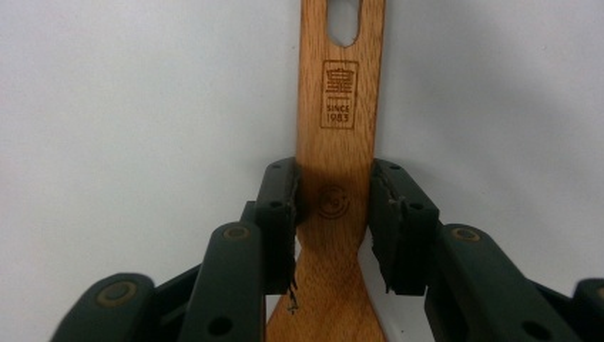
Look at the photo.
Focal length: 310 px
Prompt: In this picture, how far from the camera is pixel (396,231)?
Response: Depth: 0.073 meters.

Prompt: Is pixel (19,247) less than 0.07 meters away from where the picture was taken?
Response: no

